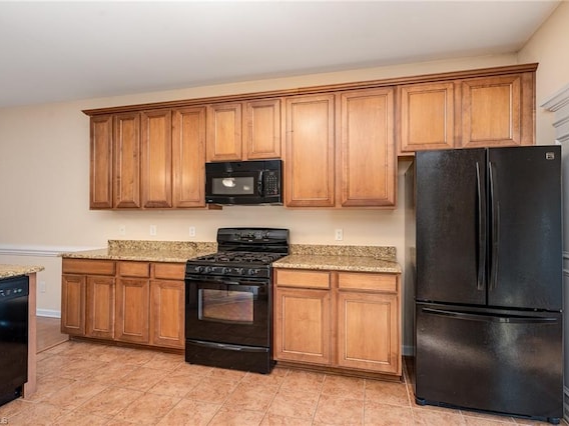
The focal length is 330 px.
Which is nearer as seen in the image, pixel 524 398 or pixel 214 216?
pixel 524 398

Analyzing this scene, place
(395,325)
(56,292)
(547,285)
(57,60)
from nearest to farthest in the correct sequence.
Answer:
(547,285), (395,325), (57,60), (56,292)

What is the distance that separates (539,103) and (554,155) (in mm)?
643

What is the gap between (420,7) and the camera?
2209 millimetres

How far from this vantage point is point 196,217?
3.69 metres

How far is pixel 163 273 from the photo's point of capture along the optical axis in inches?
121

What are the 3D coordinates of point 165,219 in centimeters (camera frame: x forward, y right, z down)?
(380, -139, 8)

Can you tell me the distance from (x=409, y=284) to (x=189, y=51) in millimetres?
2842

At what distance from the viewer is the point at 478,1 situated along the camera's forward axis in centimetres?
214

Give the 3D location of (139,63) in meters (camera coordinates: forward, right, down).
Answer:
(3.06, -1.36, -1.41)

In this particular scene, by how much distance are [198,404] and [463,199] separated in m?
2.32

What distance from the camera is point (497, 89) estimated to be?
254 centimetres

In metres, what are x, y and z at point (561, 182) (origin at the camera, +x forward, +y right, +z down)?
(2.07, 1.76, -0.19)

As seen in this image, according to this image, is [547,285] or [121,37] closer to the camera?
[547,285]

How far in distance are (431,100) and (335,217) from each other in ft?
4.36

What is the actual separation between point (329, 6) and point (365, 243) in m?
2.01

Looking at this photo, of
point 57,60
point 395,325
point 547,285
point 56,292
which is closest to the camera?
point 547,285

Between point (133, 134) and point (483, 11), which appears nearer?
point (483, 11)

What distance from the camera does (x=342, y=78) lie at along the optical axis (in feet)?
10.7

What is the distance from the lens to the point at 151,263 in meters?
3.11

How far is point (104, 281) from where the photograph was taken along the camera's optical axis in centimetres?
324

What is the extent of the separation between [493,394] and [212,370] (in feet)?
6.91

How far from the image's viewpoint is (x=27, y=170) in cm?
435
